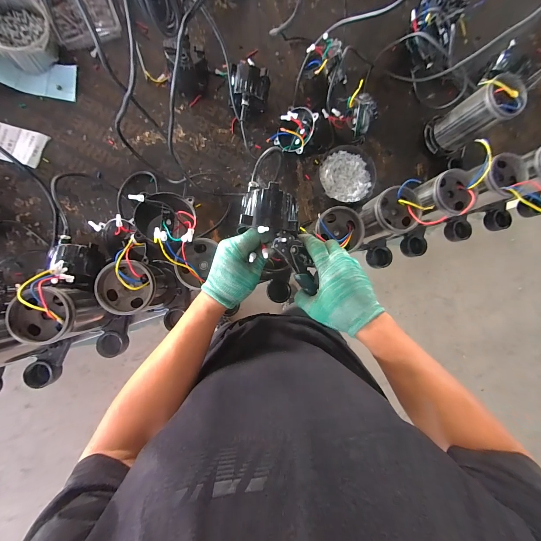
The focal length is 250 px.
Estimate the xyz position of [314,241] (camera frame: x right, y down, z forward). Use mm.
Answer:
(66, -43, 374)

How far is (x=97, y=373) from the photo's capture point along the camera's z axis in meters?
1.302

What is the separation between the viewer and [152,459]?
0.763 feet

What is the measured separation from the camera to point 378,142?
2.206 ft

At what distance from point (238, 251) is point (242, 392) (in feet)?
0.593

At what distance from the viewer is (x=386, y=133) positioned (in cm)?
67.6

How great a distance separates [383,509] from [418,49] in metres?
0.917

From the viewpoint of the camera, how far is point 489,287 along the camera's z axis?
1.521m

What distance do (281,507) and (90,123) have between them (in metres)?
0.788

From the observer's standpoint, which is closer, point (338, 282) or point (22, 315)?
point (338, 282)

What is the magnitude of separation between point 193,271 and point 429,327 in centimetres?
160.7

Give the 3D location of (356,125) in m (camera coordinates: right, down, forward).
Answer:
(0.218, -0.368, 0.636)

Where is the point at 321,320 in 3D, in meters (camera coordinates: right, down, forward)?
(0.075, 0.073, 0.370)

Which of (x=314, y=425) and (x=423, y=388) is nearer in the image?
(x=314, y=425)

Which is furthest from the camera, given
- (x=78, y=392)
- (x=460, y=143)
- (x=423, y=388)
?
(x=78, y=392)

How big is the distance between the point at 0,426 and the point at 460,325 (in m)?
2.532

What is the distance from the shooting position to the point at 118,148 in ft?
1.945

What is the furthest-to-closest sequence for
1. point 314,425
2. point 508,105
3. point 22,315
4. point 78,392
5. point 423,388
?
point 78,392 > point 508,105 > point 22,315 > point 423,388 > point 314,425

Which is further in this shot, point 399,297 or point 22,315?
point 399,297

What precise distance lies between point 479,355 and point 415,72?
1.715 meters

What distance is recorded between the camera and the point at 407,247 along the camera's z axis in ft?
2.130

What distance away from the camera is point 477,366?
5.308ft

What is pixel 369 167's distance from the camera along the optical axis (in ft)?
2.062
